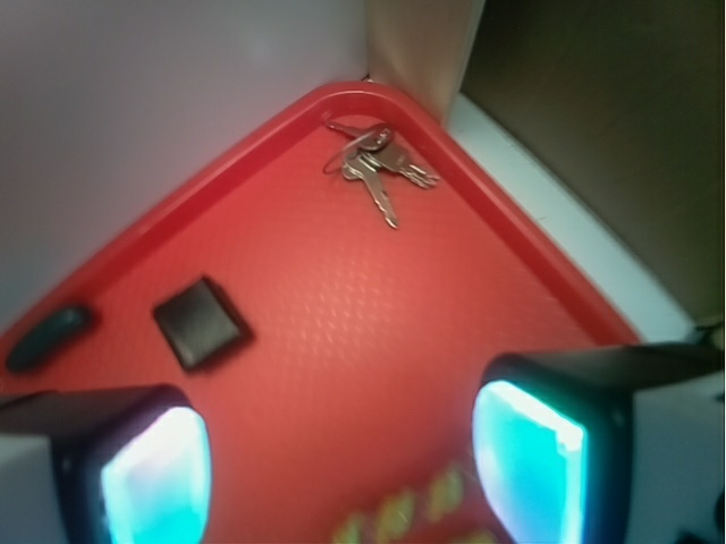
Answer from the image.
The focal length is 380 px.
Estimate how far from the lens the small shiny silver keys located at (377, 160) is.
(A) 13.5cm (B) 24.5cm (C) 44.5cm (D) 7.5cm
(B)
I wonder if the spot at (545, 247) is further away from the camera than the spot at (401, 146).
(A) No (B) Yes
(A)
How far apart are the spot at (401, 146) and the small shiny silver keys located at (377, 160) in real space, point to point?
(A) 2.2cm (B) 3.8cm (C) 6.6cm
(A)
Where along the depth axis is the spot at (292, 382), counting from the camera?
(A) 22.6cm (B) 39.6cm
(A)
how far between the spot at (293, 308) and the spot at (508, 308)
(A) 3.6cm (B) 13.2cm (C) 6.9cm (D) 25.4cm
(B)
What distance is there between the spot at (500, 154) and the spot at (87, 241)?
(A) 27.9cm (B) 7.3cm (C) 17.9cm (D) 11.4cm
(A)
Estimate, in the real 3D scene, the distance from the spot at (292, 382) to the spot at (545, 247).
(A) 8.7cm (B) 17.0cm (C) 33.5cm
(B)
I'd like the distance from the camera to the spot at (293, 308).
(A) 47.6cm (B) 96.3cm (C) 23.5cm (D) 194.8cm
(C)
